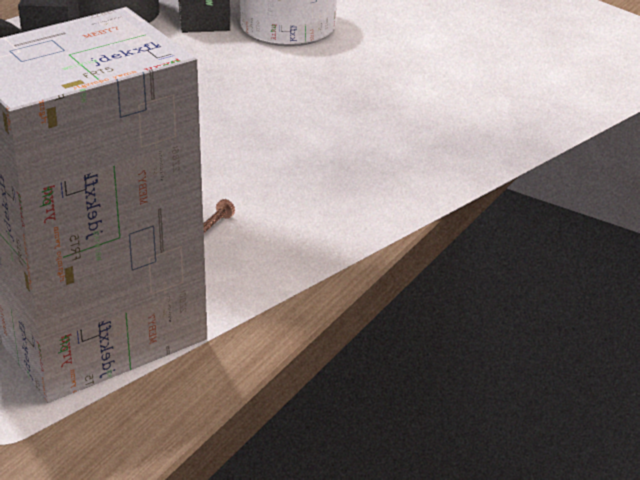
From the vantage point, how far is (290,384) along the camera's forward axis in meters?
0.67

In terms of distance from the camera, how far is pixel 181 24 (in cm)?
97.5

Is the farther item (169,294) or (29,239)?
(169,294)

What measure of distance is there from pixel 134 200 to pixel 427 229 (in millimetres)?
225

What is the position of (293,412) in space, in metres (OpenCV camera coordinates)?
(-0.040, 0.260, 1.924)

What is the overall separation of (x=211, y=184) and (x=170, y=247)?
179 millimetres

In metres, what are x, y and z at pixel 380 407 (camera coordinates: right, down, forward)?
(0.092, 0.254, 1.937)

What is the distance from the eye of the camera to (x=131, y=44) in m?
0.59

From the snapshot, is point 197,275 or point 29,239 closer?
point 29,239

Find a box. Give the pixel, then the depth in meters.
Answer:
[99, 201], 0.584 meters

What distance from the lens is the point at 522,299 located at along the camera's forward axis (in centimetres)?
217.2

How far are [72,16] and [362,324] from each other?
1.227 ft

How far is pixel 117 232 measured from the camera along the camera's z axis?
59.9 cm

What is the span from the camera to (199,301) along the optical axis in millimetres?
652

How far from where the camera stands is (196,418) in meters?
0.62

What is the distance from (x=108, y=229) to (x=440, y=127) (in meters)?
0.33

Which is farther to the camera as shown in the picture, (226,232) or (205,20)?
(205,20)

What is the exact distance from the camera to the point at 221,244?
2.438ft
